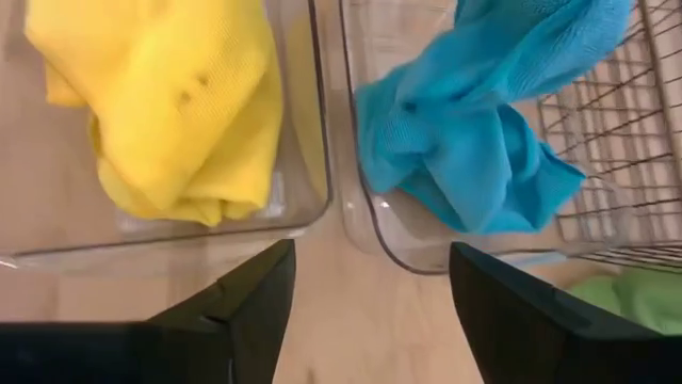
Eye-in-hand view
Should the gripper go up or down in the onboard camera view so it's aimed squarely at the yellow cloth at (166, 62)?
Up

Say how the jaws should travel, in their own frame, to arrive at the blue towel at (451, 148). Round it.
Right 5 cm, up 1 cm, forward 11 cm

In this wrist-cam shot, is the yellow cloth at (166, 62) right of the fingers?
Nope

